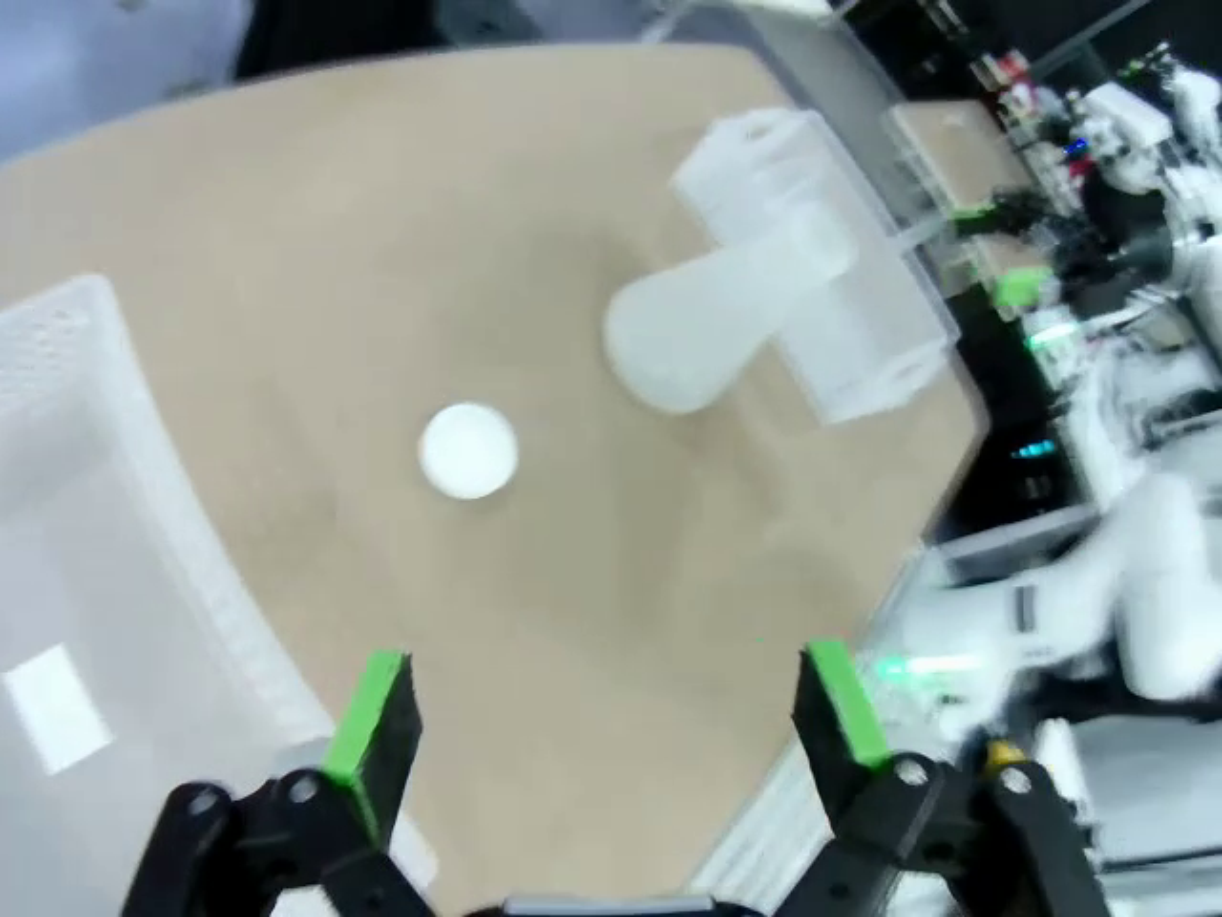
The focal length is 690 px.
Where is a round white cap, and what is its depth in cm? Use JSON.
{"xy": [468, 451], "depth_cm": 38.2}
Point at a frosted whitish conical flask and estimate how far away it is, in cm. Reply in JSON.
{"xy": [711, 325], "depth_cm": 42.5}
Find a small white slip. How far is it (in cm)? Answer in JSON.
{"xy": [56, 700], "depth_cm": 22.5}
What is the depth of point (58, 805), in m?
0.210
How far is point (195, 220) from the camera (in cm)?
32.9
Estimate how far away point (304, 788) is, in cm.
9.1
